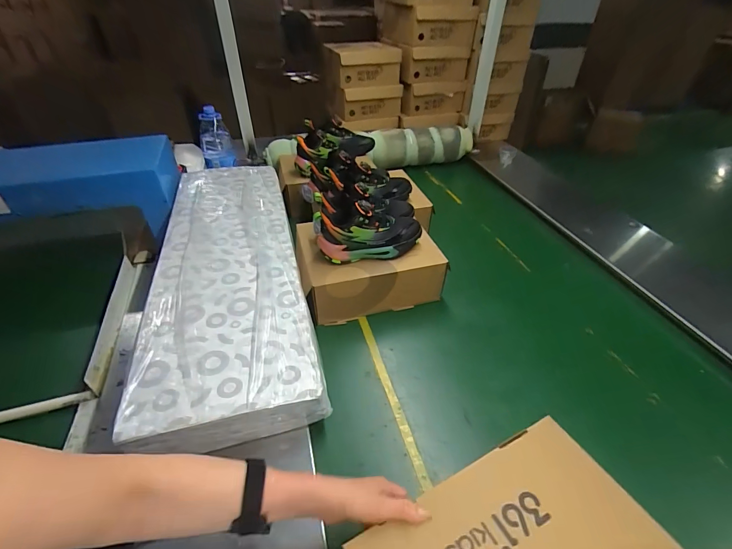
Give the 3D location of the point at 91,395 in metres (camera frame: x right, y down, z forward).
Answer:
(-0.526, 0.231, 0.697)

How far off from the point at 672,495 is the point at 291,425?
0.583m

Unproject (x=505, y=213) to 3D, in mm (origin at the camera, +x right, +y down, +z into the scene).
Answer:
(443, -195, 1160)

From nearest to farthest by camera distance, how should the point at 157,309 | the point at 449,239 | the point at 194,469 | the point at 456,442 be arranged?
1. the point at 194,469
2. the point at 456,442
3. the point at 157,309
4. the point at 449,239

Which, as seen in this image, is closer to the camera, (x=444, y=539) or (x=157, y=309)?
(x=444, y=539)

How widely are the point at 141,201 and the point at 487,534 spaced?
3.405 ft

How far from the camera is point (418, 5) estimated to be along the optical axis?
148.4 cm

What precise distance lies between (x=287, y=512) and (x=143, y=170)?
3.028 ft

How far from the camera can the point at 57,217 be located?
100.5 centimetres

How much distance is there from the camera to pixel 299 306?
2.223ft

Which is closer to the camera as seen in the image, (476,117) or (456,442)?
(456,442)

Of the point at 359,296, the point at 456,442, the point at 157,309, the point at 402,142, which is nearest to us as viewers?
the point at 456,442

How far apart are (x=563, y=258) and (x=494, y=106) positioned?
904 millimetres

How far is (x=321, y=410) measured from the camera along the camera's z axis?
57.4 cm

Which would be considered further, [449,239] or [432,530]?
[449,239]

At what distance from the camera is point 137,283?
98.1cm

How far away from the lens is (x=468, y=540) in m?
0.389

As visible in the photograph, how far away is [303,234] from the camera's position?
33.85 inches

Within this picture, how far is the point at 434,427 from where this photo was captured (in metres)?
0.622

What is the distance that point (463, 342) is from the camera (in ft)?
2.478

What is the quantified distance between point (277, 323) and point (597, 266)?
849 millimetres

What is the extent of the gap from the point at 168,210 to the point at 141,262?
0.572ft

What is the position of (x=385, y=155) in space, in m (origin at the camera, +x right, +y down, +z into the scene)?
(0.073, -0.440, 1.350)
